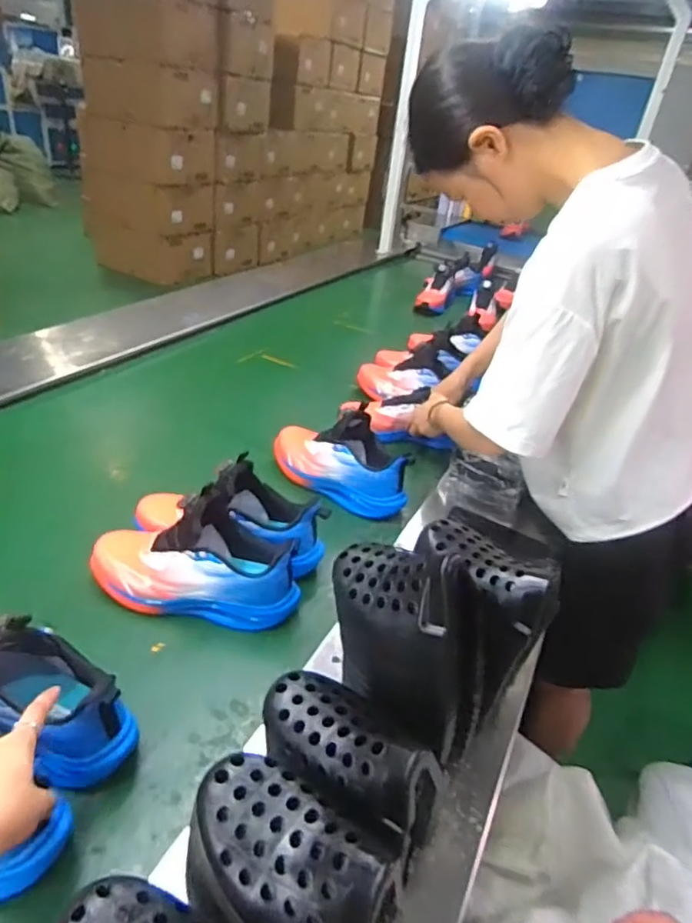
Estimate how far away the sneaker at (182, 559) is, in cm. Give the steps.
Opposite edges: (90, 554), (300, 590)
Actual size across the view ~ 27.4 cm
Size in the image = sqrt((300 - 90)**2 + (590 - 554)**2) = 213 px
Focal length ~ 570 px
Distance = focal length * actual size / size in the image = 570 * 27.4 / 213 = 73.3 cm
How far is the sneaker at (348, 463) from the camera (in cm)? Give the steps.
Opposite edges: (274, 460), (408, 460)
Actual size across the view ~ 23.0 cm
Size in the image = 408 - 274 = 134 px
Distance = focal length * actual size / size in the image = 570 * 23.0 / 134 = 97.8 cm
